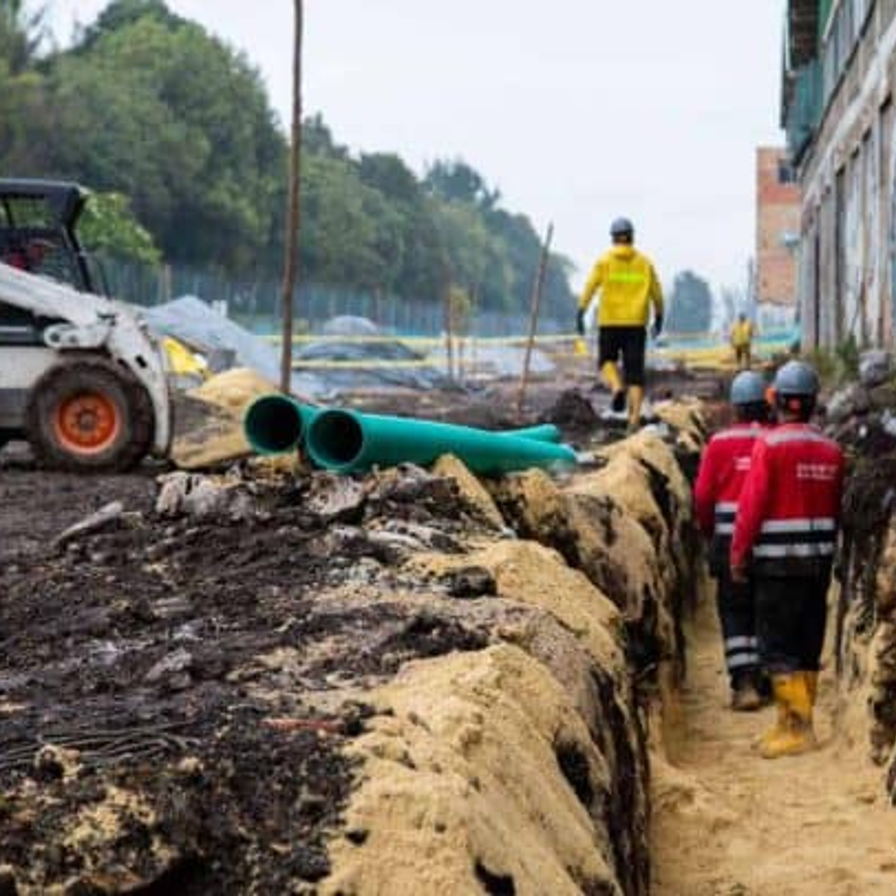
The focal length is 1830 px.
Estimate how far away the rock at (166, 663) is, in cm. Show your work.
Endpoints: (148, 680), (190, 651)
Real size ≈ 13.9 cm
Size in pixels = sqrt((190 - 148)^2 + (680 - 651)^2) = 51 px
Depth = focal length * real size / size in pixels = 1830 * 13.9 / 51 = 498.8 cm
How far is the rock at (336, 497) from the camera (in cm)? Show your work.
Endpoints: (305, 495), (367, 495)
Real size ≈ 25.1 cm
Size in pixels = 367 - 305 = 62 px
Depth = focal length * real size / size in pixels = 1830 * 25.1 / 62 = 740.9 cm
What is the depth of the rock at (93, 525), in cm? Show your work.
Endpoints: (52, 544), (125, 505)
Real size ≈ 35.2 cm
Size in pixels = sqrt((125 - 52)^2 + (544 - 505)^2) = 83 px
Depth = focal length * real size / size in pixels = 1830 * 35.2 / 83 = 776.1 cm
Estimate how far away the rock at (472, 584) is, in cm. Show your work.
Endpoints: (445, 585), (495, 579)
Real size ≈ 16.3 cm
Size in pixels = sqrt((495 - 445)^2 + (585 - 579)^2) = 50 px
Depth = focal length * real size / size in pixels = 1830 * 16.3 / 50 = 596.6 cm
